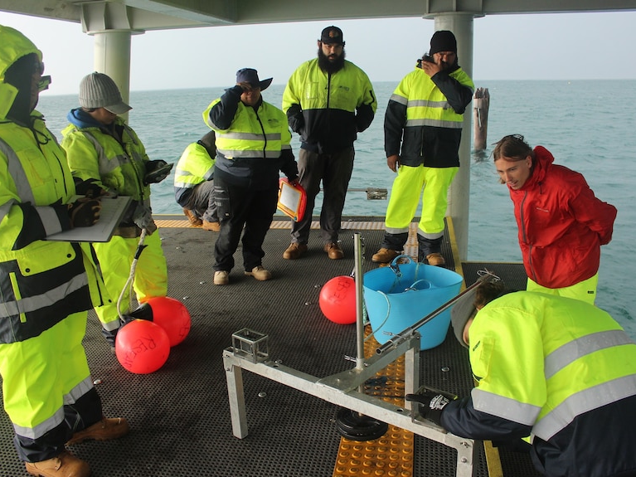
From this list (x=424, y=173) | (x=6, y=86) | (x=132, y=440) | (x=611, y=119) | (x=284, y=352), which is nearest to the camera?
(x=6, y=86)

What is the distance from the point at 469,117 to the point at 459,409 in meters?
5.51

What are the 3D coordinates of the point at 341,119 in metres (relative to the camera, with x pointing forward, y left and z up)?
(4.91, -0.21, 1.09)

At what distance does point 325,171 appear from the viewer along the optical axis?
5.18 meters

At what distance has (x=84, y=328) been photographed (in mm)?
2616

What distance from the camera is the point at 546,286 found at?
3.02 meters

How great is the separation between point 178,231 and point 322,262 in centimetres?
206

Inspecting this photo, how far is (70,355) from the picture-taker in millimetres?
2526

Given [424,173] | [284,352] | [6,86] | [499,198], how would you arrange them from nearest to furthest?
[6,86], [284,352], [424,173], [499,198]

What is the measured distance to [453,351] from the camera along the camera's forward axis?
3.48m

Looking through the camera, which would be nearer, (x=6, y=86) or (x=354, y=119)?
(x=6, y=86)

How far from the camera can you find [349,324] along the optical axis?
3900 millimetres

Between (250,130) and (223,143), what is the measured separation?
9.9 inches

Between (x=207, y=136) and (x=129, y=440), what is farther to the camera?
(x=207, y=136)

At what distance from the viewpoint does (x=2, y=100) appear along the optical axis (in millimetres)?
2105

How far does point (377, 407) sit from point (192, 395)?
4.83ft

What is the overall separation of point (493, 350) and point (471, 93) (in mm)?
3338

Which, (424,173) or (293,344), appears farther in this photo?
(424,173)

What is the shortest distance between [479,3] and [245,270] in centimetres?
432

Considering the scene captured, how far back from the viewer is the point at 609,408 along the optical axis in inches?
62.0

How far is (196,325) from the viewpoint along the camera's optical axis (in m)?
3.93

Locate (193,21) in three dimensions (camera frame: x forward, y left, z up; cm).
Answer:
(701, 163, 283)

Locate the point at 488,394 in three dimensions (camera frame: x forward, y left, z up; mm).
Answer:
(1627, -521, -475)
